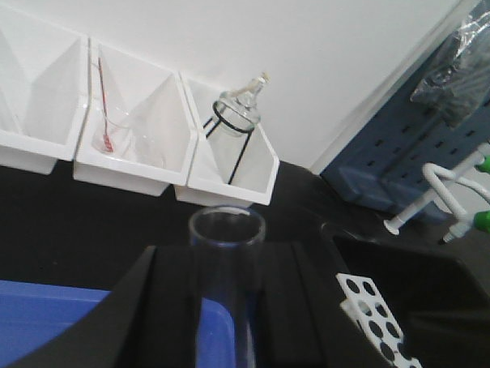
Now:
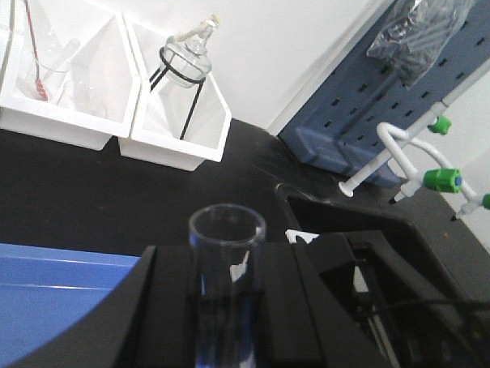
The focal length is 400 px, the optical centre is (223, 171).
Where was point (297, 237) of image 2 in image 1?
[348, 280]
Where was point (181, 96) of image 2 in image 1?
[231, 144]
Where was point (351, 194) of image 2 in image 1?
[396, 233]
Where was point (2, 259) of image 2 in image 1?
[83, 303]
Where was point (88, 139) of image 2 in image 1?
[148, 186]
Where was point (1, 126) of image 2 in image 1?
[75, 178]
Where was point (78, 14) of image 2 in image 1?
[140, 73]
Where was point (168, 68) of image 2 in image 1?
[221, 120]
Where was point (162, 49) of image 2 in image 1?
[215, 103]
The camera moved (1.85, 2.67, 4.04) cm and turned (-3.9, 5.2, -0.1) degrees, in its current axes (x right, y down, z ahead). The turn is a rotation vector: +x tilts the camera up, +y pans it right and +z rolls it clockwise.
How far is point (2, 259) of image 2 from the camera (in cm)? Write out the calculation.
In image 1: (83, 303)
Lens distortion: small
Without the rotation = (83, 303) rotated by (3.9, -5.2, 0.1) degrees = (44, 277)
Parallax in x = 44 - 2 = 42 px
Pixels from centre = 44 - 223 = -179 px
Depth = (focal length * move right - pixels from centre * move ahead) / parallax = (400 * 1.85 - (-179) * 4.04) / 42 = (740 - (-723.16)) / 42 = 1463.16 / 42 = 34.8 cm
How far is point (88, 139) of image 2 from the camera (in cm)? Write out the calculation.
In image 1: (148, 186)
Lens distortion: small
Without the rotation = (148, 186) rotated by (3.9, -5.2, 0.1) degrees = (110, 159)
Parallax in x = 110 - 88 = 22 px
Pixels from centre = 110 - 223 = -113 px
Depth = (focal length * move right - pixels from centre * move ahead) / parallax = (400 * 1.85 - (-113) * 4.04) / 22 = (740 - (-456.52)) / 22 = 1196.52 / 22 = 54.4 cm
